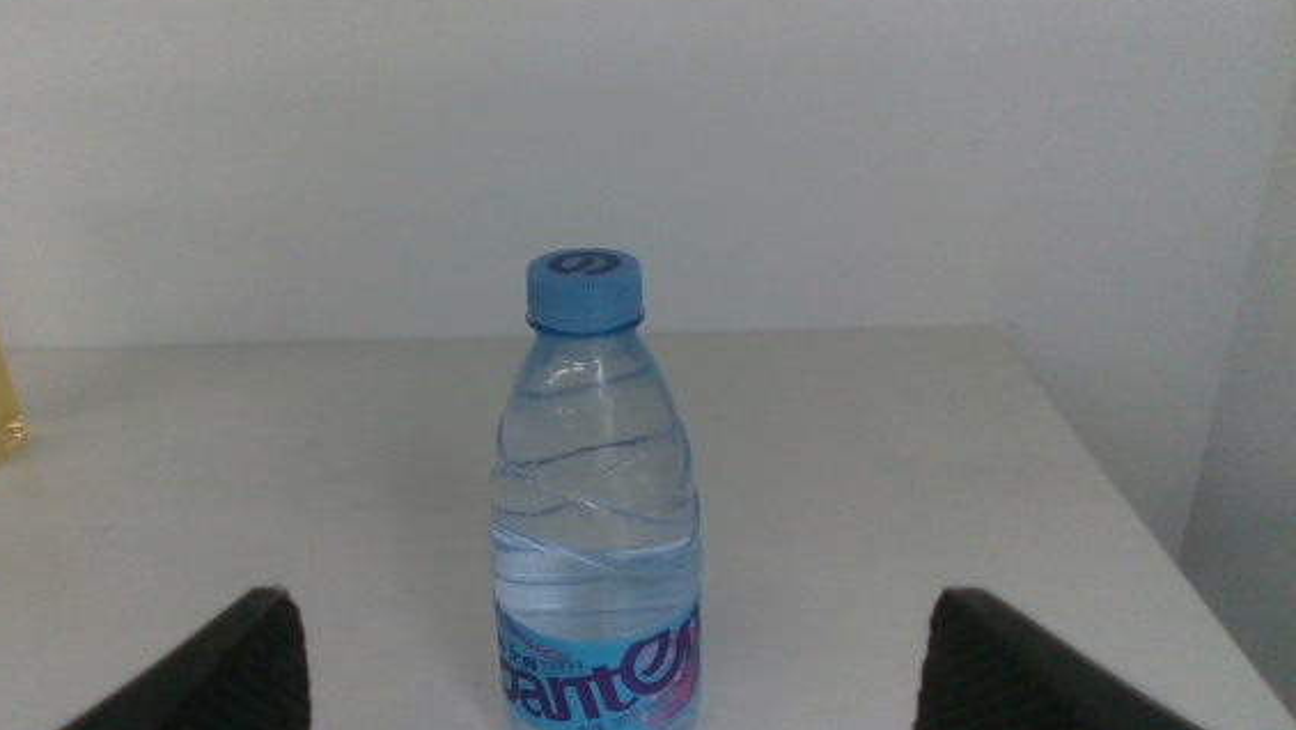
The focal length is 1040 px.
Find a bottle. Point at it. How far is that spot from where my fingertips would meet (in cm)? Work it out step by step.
Where the fingertips would meet: at (619, 655), depth ≈ 11.9 cm
Bottle: at (595, 503), depth ≈ 27.5 cm
Ahead = object depth - fingertip depth = 27.5 - 11.9 = 15.6 cm
Right of the fingertips ≈ 0.2 cm
Down from the fingertips ≈ 0.2 cm
Total distance = √(ahead² + right² + down²) = √(15.6² + 0.2² + 0.2²) = 15.6 cm
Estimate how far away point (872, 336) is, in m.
0.628
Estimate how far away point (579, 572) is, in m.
0.282
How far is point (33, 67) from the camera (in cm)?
59.0
